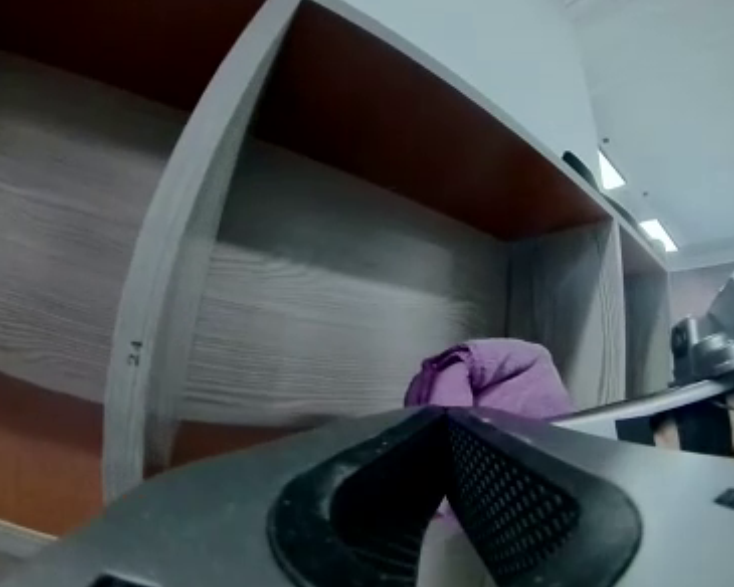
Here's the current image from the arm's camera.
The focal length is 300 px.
Say the depth of point (344,129). Use cm.

The depth is 19.0 cm.

Say the depth of the cloth at (491,372). Use cm.

The depth is 13.1 cm.

Say the depth of point (680,111). Use cm.

The depth is 113.8 cm.

Say the depth of point (626,1). Use cm.

The depth is 71.9 cm.

